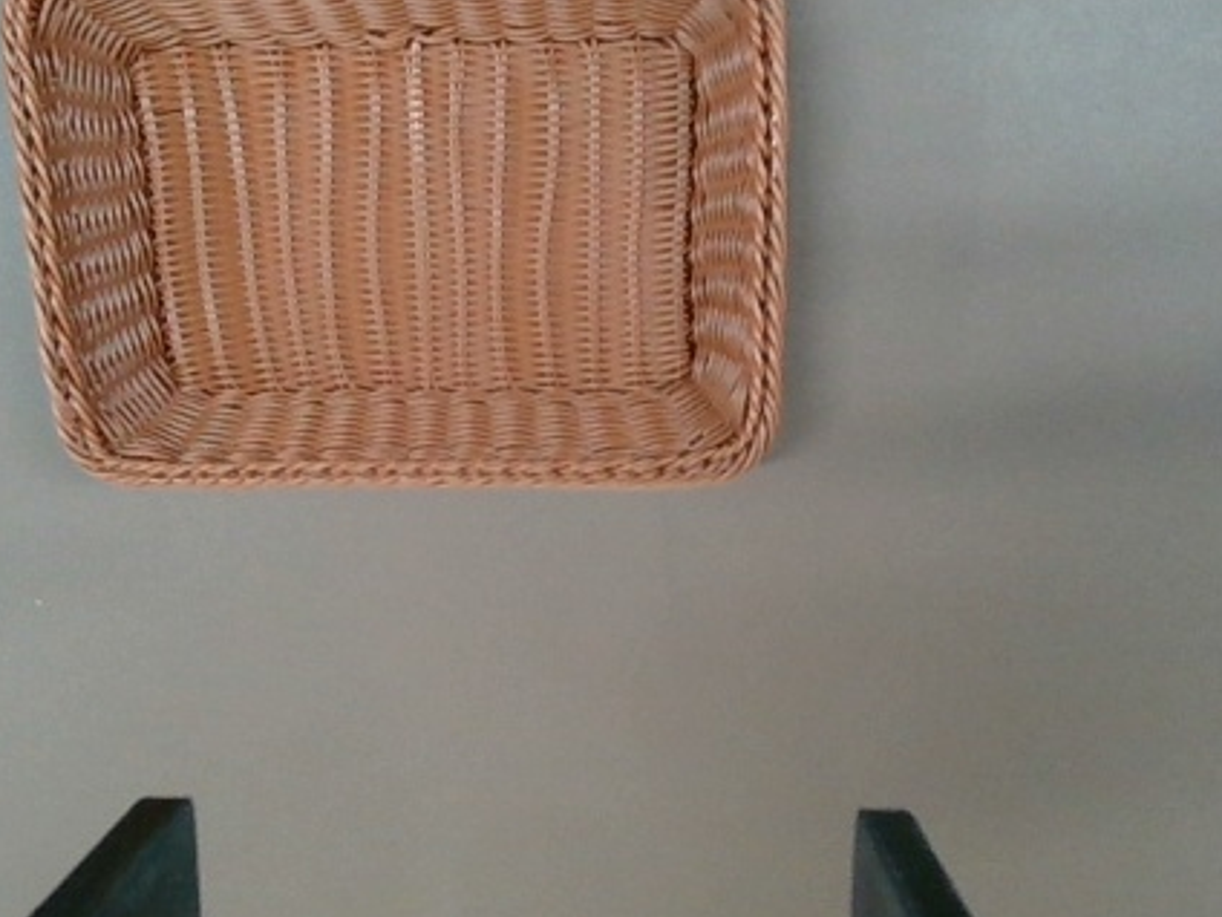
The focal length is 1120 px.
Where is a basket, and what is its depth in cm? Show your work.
Pixel: (393, 211)
Edge pixels: (24, 210), (782, 210)
Apparent size = 782 - 24 = 758 px
Real size ≈ 34.3 cm
Depth = focal length × real size / apparent size = 1120 × 34.3 / 758 = 50.7 cm
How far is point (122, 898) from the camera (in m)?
0.13
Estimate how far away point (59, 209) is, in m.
0.51
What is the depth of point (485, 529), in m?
0.60
